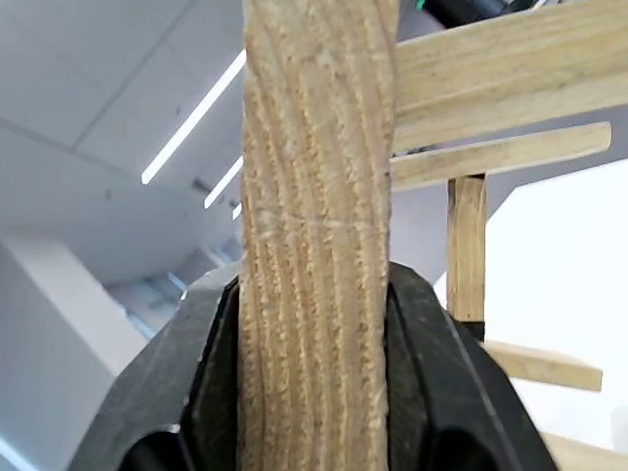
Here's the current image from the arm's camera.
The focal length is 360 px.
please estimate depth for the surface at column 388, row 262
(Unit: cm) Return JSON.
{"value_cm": 6.9}
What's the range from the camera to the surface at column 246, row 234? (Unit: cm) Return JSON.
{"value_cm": 6.9}
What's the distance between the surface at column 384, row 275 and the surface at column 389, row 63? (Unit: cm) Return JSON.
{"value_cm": 4.0}
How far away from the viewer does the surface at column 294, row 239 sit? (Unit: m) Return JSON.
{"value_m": 0.068}
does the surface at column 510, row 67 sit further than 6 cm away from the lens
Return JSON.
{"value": true}
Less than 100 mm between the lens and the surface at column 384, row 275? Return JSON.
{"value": true}
